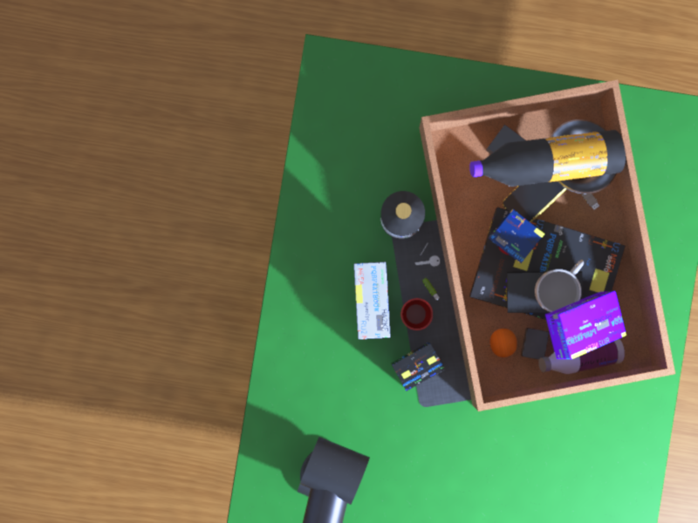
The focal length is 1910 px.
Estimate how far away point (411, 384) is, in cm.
386.7
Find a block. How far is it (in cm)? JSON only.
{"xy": [534, 343], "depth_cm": 398.6}
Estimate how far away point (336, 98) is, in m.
4.050
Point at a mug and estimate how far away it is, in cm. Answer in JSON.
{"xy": [558, 288], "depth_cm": 393.4}
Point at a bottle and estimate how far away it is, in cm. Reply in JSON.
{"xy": [402, 214], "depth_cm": 372.9}
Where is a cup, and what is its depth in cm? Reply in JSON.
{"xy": [416, 314], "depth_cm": 403.0}
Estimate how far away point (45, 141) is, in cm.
473.8
